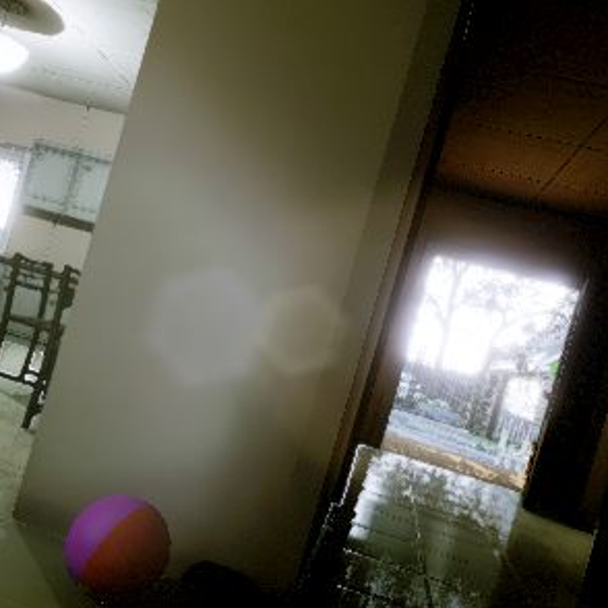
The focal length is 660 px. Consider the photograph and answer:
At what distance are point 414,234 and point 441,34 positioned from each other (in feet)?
6.15

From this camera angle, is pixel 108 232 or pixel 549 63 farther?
pixel 549 63

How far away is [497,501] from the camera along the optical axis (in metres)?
5.76

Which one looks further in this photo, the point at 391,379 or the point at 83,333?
the point at 391,379

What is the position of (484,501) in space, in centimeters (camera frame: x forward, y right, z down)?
(557, 149, 165)

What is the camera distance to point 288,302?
2.16m

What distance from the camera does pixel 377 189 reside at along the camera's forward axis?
216cm

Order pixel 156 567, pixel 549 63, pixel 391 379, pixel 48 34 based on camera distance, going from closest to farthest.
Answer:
pixel 156 567 → pixel 549 63 → pixel 48 34 → pixel 391 379

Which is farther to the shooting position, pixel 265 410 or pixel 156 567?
pixel 265 410

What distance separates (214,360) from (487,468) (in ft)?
21.9

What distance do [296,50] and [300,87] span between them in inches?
5.1

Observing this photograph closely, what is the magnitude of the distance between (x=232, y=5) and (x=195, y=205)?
2.28 feet

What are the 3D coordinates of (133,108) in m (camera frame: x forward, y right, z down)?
(2.29, -0.60, -0.68)

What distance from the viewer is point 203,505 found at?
2.13 m

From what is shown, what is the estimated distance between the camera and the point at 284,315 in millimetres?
2161

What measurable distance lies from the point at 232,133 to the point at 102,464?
120 centimetres

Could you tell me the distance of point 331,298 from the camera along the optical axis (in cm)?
215

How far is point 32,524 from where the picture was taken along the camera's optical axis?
7.21ft

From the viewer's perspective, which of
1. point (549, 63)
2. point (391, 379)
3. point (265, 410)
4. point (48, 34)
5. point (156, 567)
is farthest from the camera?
point (391, 379)

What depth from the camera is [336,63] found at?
222 centimetres

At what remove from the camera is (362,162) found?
218cm

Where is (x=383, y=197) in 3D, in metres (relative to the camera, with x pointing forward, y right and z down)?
(2.16, 0.25, -0.34)

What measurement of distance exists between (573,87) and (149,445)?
345 centimetres
